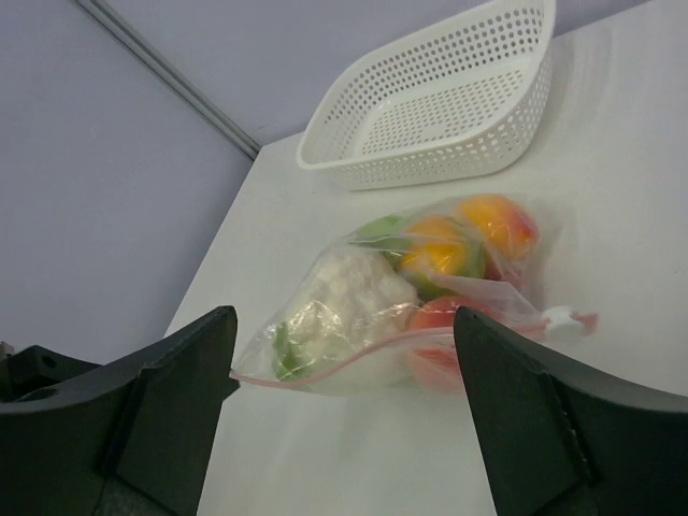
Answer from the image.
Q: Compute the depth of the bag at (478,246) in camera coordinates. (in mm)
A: 341 millimetres.
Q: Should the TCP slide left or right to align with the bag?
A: Right.
